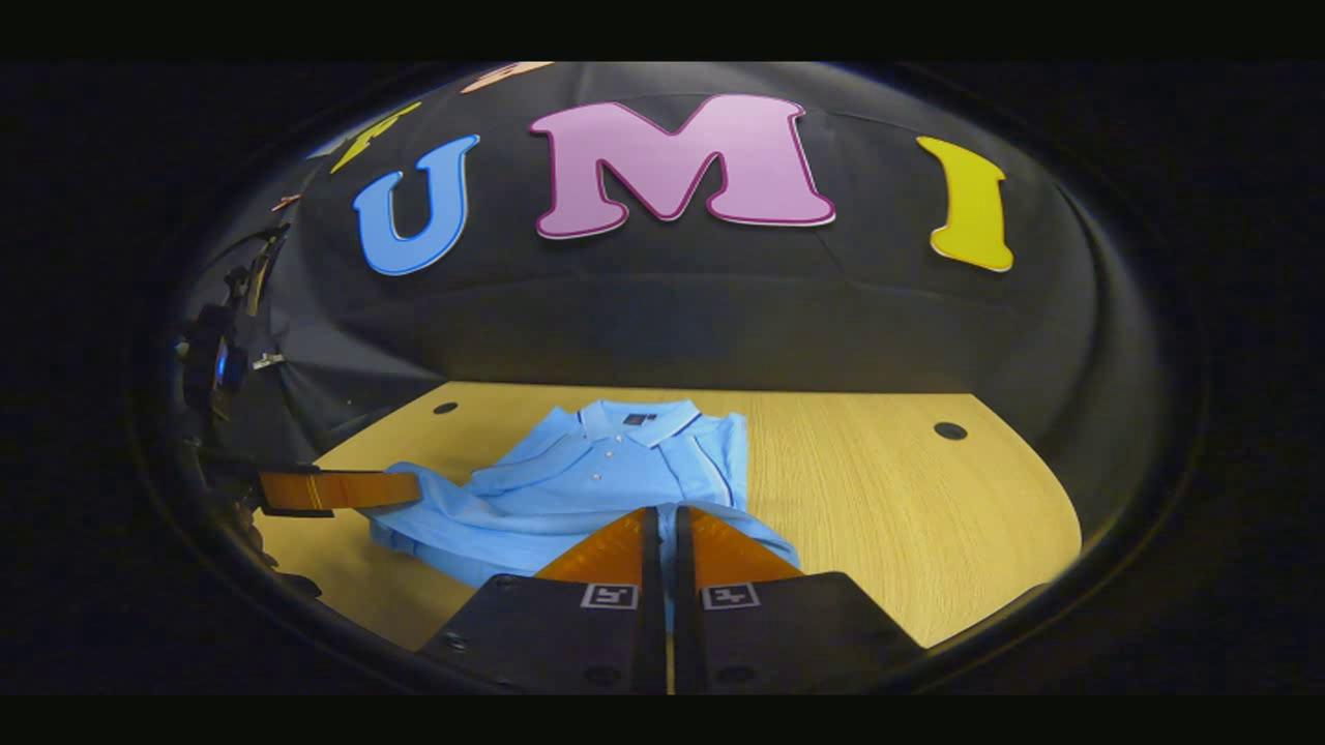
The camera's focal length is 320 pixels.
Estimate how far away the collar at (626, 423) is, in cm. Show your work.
True size ≈ 15.4 cm
Endpoints: (582, 424), (688, 423)
Size in the image = √((688 - 582)² + (424 - 423)²) = 106 px
Depth = focal length × true size / size in the image = 320 × 15.4 / 106 = 46.5 cm
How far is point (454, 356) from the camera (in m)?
0.577
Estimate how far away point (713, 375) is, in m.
0.508
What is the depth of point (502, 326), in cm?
49.4
